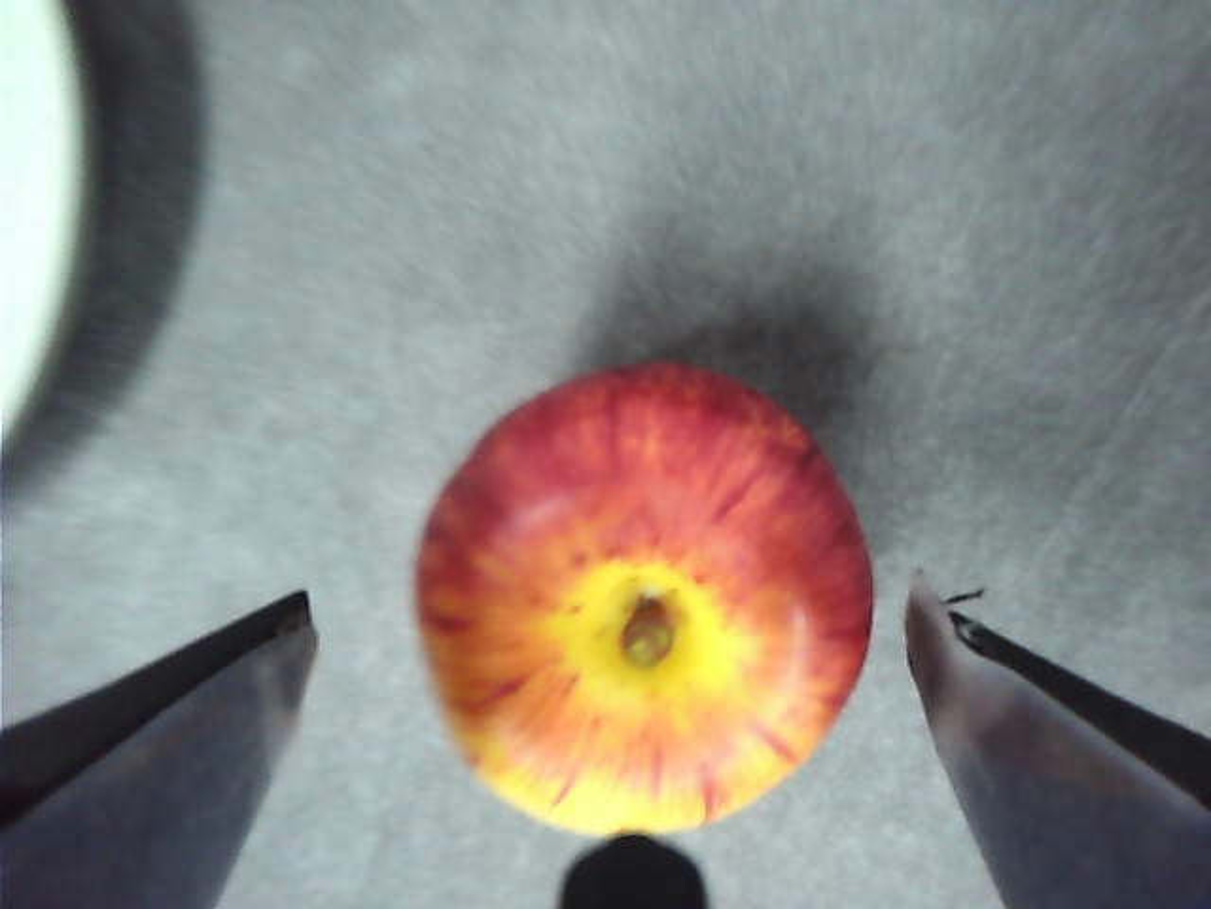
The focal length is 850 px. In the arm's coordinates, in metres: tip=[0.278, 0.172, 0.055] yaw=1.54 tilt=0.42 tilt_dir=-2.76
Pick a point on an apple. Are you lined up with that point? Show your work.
Apple: at (644, 595)
Spot straight below the gripper: (619, 616)
Gap right in the picture ≈ 0.006 m
Gap up in the picture ≈ 0.005 m
Picture right, in the arm's axes = (cos(yaw), sin(yaw)) = (cos(1.54), sin(1.54)) = (0.031, 1.000)
Picture up, in the arm's axes = (-sin(yaw), cos(yaw)) = (-1.000, 0.031)
Move = gap right × picture right + gap up × picture up = 0.006 × (0.031, 1.000) + 0.005 × (-1.000, 0.031) = (-0.005, 0.006) m
Goal = tip + move = (0.278, 0.172) + (-0.005, 0.006) = (0.273, 0.178) m
Length of the move = √((-0.005)² + 0.006²) = 0.008 m
Lined up (within 0.02 m)? 0.008 < 0.02, so yes
